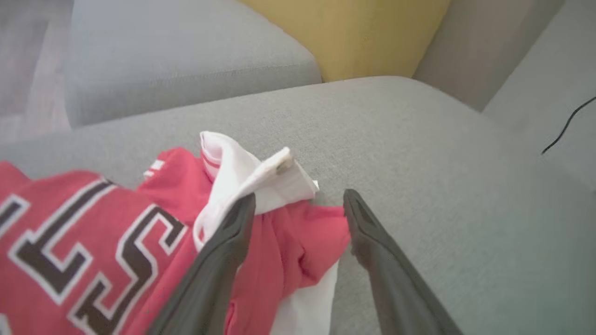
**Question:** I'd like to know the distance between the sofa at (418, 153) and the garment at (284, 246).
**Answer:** Just about 23.9 centimeters.

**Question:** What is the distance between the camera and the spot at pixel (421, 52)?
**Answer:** Looks like 68.3 centimeters.

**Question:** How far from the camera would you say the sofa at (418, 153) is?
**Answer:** Roughly 28.8 centimeters from the viewpoint.

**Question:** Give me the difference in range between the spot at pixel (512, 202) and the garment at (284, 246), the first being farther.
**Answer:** Around 14.0 centimeters deeper.

